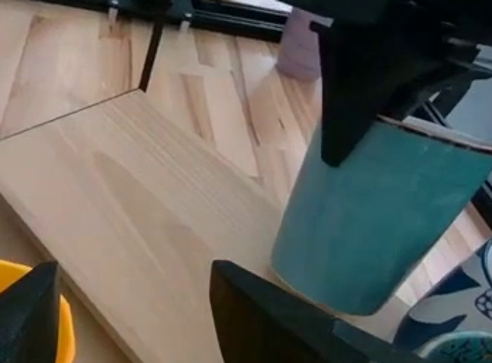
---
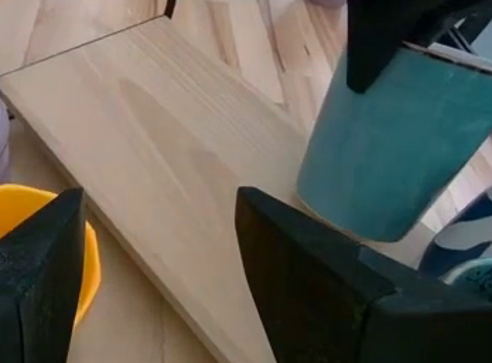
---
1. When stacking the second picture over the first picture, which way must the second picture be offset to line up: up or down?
Down
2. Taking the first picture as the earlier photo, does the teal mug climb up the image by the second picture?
Yes
